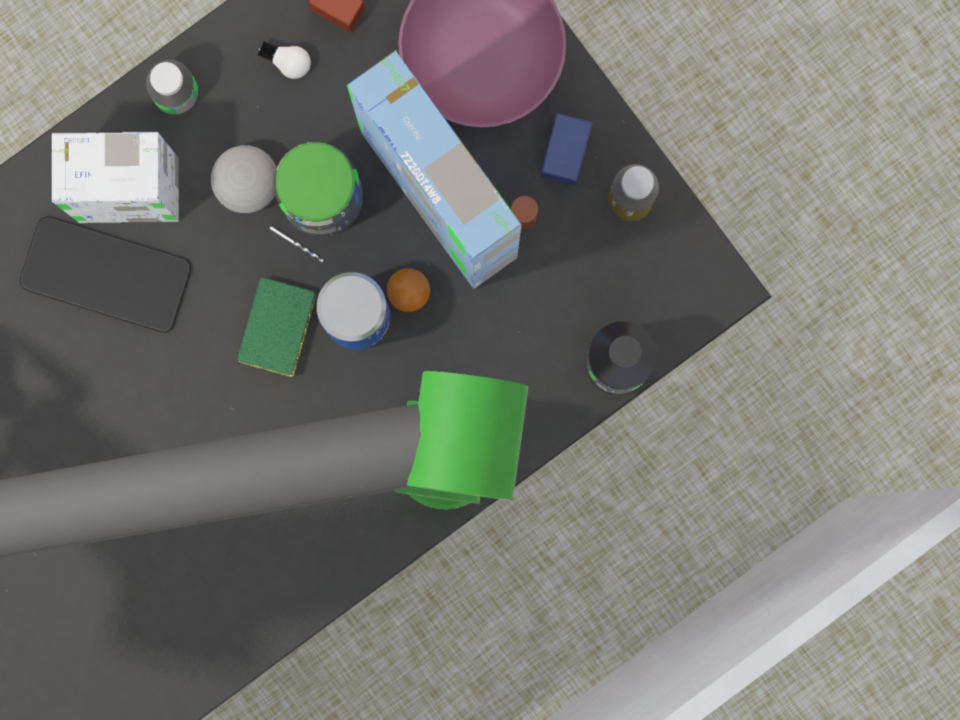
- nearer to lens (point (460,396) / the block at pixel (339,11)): point (460,396)
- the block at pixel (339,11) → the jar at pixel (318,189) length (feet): 0.7
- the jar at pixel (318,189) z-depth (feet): 8.3
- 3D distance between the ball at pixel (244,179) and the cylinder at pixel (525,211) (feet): 0.9
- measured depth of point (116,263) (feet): 8.6
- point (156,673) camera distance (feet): 8.6
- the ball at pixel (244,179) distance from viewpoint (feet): 8.4
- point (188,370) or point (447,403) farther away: point (188,370)
